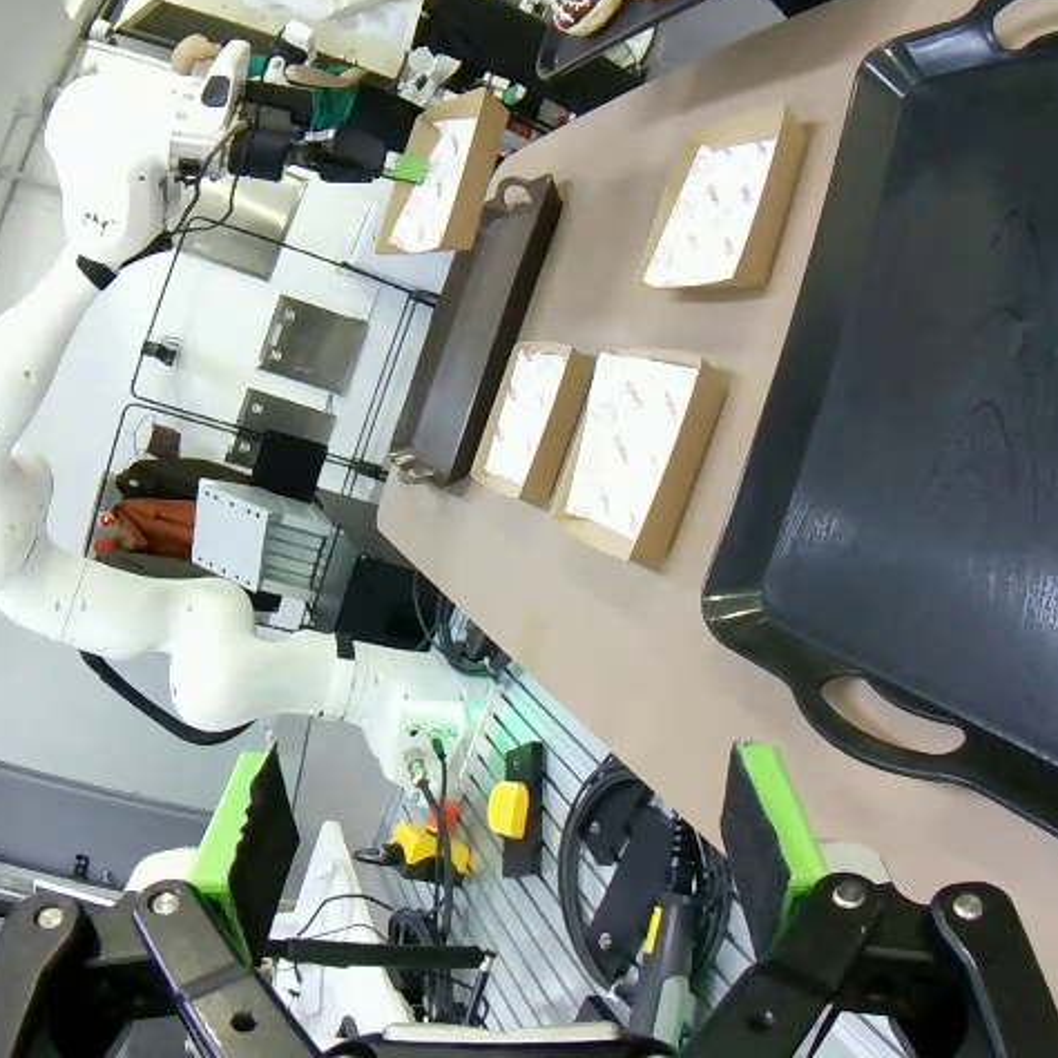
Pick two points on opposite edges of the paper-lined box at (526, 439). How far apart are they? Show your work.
Physical size ≈ 14.7 cm
Endpoints: (508, 493), (559, 346)
Apparent size = sqrt((559 - 508)^2 + (493 - 346)^2) = 156 px
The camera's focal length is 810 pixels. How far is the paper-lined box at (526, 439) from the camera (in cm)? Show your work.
Distance = focal length * physical size / apparent size = 810 * 14.7 / 156 = 76.3 cm
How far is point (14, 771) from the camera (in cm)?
388.3
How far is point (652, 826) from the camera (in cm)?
66.6
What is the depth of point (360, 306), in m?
4.198
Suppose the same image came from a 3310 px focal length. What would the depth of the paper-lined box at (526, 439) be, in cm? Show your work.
Distance = focal length * physical size / apparent size = 3310 * 14.7 / 156 = 311.9 cm
